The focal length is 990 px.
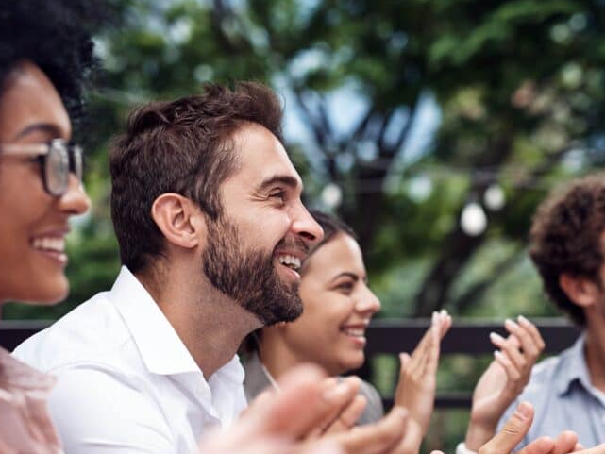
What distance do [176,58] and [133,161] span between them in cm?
742

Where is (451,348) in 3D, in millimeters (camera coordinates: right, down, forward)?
(532, 435, 3534)

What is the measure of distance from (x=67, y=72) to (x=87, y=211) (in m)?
0.16

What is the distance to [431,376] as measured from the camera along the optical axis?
8.03 ft

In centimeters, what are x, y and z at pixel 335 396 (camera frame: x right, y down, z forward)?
(3, 14, 83)

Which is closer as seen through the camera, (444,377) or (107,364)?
(107,364)

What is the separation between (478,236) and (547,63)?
2.02 meters

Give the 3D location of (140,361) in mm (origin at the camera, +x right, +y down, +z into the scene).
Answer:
(-268, 221, 1615)

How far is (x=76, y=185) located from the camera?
104 cm

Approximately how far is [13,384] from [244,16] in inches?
356

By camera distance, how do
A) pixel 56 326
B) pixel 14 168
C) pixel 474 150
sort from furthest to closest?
pixel 474 150 > pixel 56 326 > pixel 14 168

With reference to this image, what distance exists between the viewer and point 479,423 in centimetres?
233

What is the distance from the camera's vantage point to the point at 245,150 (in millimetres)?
1943

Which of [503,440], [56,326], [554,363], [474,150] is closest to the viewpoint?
[503,440]

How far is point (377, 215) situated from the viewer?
9.64 meters

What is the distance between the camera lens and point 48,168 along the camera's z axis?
984 mm

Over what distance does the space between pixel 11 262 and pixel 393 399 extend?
8.54 ft

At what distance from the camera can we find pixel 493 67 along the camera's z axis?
27.9 ft

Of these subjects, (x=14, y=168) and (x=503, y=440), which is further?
(x=503, y=440)

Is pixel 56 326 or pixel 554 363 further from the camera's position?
pixel 554 363

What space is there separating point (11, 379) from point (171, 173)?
917mm

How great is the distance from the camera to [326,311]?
8.99 ft

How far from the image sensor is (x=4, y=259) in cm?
98
